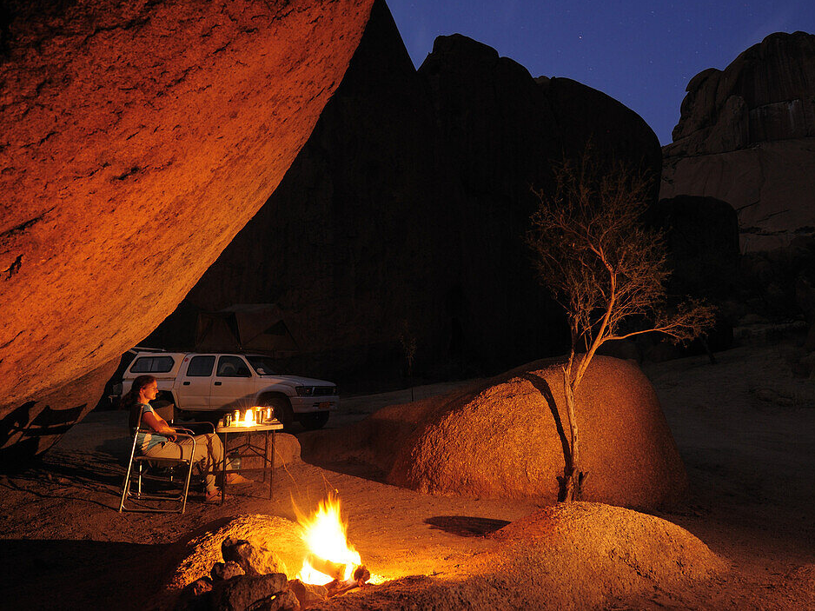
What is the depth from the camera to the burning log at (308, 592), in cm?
321.7
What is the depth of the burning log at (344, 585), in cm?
365.6
